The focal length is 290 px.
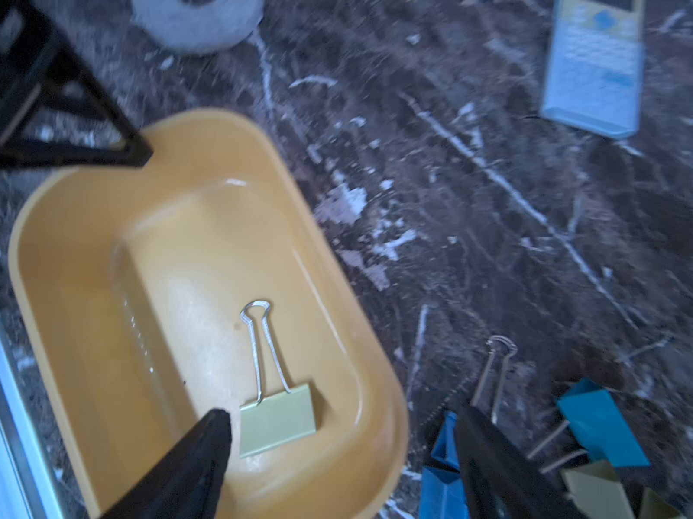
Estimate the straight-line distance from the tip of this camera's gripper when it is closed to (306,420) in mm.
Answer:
119

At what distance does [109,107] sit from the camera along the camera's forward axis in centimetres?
14.7

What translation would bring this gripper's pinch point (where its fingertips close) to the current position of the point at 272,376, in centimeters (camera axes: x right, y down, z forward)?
(-5.3, 3.0, 11.9)

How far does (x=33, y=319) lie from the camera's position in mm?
155

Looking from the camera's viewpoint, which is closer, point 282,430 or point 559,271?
point 282,430

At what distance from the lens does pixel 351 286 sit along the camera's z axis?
235 millimetres

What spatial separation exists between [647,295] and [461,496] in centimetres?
21.8

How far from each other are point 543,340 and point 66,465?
36.4 centimetres

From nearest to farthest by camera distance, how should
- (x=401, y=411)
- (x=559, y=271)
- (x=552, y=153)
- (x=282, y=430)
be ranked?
(x=401, y=411) → (x=282, y=430) → (x=559, y=271) → (x=552, y=153)

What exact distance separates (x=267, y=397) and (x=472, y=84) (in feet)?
1.022

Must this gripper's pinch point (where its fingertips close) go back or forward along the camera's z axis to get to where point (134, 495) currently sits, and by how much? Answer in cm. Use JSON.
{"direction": "back", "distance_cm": 3.5}

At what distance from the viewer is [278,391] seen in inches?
8.37

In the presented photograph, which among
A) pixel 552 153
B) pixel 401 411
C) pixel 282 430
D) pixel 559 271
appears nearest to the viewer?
pixel 401 411

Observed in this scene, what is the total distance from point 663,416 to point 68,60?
42.2 centimetres

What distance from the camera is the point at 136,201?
21.5 centimetres

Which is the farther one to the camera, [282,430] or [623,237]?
[623,237]

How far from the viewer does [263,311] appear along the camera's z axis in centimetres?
22.3

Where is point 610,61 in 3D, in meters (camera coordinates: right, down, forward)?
(0.240, -0.169, 0.273)

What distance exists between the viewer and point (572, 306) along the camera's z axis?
24.3 centimetres

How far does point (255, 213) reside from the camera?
0.778 ft

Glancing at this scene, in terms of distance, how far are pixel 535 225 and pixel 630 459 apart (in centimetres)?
16.7

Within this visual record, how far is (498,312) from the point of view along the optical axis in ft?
0.782

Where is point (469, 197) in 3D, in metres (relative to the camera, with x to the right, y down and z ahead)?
(0.106, -0.050, 0.256)

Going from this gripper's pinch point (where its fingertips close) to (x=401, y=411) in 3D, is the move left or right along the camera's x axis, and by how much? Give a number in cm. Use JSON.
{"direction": "right", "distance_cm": 3.1}

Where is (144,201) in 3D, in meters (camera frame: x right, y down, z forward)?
(-0.155, -0.041, 0.219)

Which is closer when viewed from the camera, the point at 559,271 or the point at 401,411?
the point at 401,411

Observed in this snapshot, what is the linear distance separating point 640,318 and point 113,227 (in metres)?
0.423
